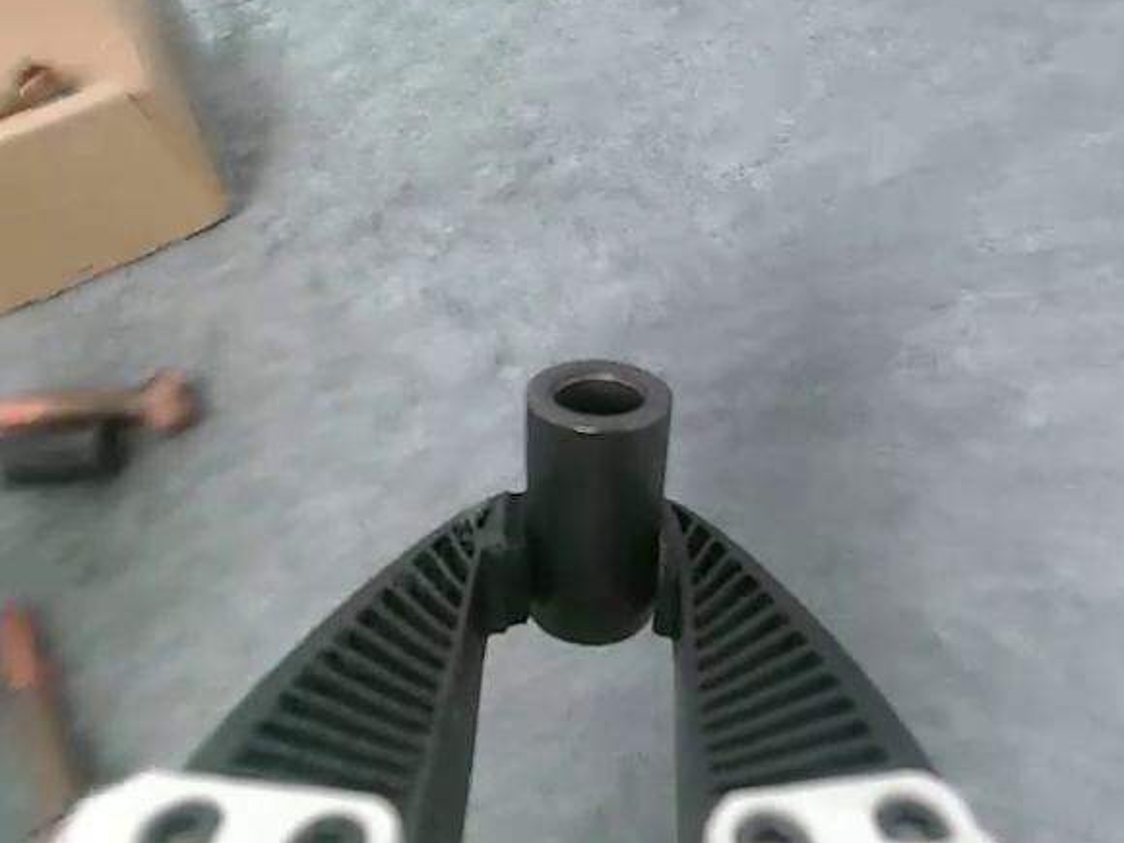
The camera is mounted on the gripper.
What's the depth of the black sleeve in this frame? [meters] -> Close to 0.115 m.
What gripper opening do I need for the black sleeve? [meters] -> 0.019 m wide.
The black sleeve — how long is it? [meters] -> Around 0.042 m, longest side.
